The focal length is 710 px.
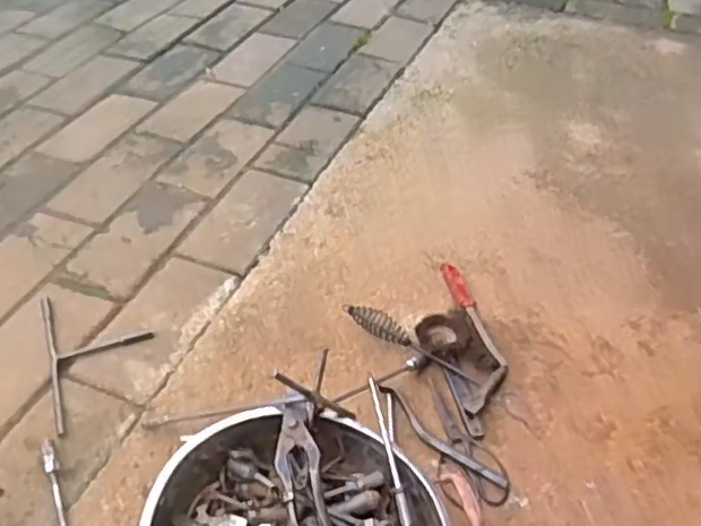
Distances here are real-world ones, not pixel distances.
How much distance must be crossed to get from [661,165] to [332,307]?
35.85 inches

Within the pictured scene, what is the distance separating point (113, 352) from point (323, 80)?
38.43 inches

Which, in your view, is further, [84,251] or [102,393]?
[84,251]

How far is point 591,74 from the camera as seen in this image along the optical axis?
6.408 ft

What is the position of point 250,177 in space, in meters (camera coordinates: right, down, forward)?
(-0.202, -0.173, 1.415)

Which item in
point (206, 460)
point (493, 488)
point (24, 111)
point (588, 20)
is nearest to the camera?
point (206, 460)

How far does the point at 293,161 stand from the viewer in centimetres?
147.9

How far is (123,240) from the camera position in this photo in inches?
49.15

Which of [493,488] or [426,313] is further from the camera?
[426,313]

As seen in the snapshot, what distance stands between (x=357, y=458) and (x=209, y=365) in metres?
0.29

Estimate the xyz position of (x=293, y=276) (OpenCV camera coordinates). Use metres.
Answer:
(-0.098, 0.023, 1.212)

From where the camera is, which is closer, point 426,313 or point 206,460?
point 206,460

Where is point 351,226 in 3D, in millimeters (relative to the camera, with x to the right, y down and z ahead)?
(0, -68, 1330)

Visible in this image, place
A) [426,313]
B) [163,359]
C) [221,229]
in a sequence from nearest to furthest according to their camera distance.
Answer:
[163,359]
[426,313]
[221,229]

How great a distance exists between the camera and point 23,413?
96.2cm

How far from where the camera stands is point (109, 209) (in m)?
1.31

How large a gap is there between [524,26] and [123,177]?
1.39 m

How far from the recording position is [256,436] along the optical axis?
33.05 inches

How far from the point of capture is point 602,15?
7.576ft

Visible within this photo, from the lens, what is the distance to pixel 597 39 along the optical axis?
84.04 inches

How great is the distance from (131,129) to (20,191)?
29.5cm

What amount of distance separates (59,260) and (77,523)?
1.667 ft

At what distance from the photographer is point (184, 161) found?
145.0 cm
